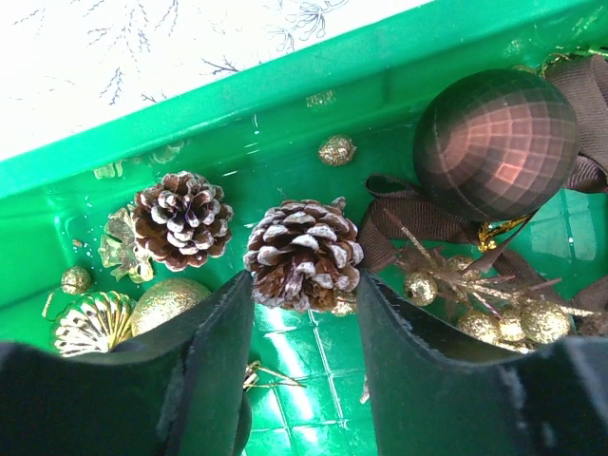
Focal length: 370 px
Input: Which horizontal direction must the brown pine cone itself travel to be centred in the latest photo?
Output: Right.
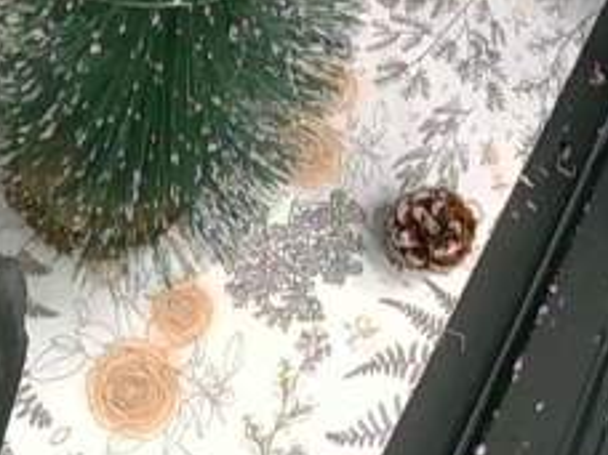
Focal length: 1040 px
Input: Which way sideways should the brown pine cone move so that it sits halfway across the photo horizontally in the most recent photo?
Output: Left.
